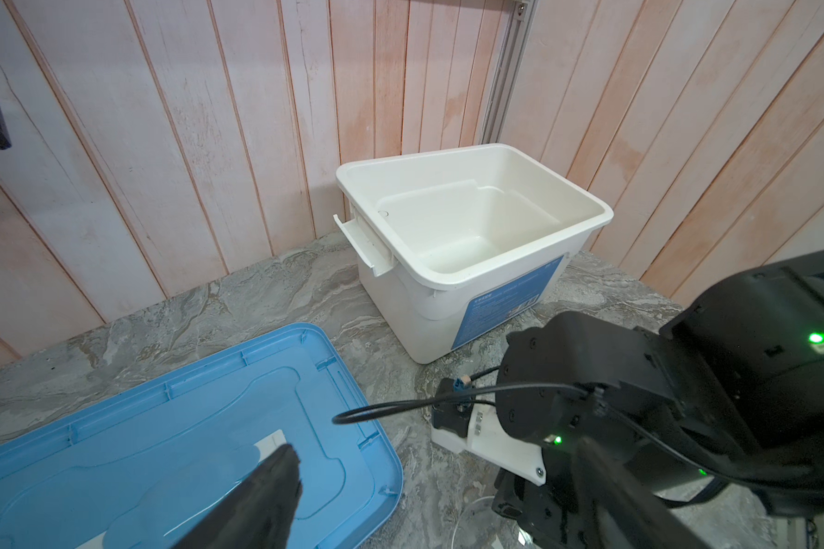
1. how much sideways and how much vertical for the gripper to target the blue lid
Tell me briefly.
0.286 m left and 0.188 m down to line up with the blue lid.
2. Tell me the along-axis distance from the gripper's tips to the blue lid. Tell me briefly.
Still 0.118 m.
